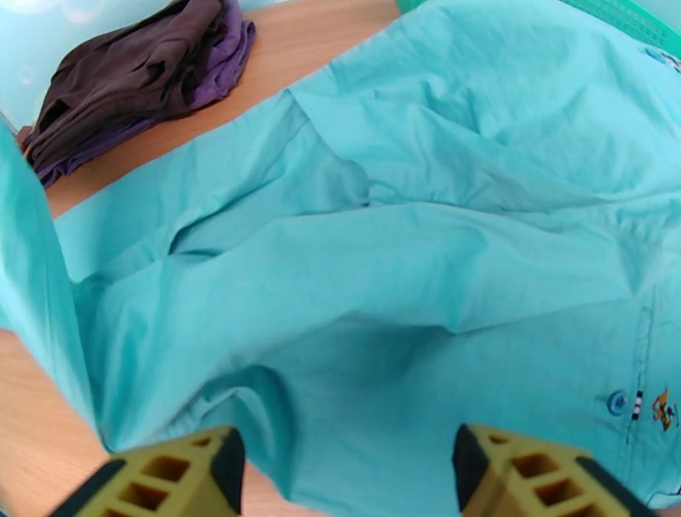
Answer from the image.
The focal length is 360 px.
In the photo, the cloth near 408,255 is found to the right of the gripper.
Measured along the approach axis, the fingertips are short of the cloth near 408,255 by 0.116 metres.
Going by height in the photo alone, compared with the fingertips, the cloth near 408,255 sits higher.
